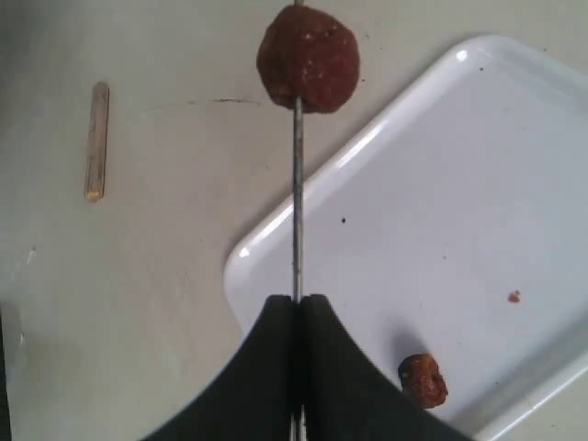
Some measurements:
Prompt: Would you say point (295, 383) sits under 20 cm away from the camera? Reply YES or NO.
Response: YES.

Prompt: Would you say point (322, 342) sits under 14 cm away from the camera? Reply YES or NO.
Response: YES.

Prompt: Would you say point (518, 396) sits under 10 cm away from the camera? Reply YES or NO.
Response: NO.

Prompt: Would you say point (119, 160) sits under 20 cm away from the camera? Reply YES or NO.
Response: NO.

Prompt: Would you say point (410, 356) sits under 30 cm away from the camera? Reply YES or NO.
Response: YES.

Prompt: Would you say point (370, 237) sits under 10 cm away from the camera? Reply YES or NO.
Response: NO.

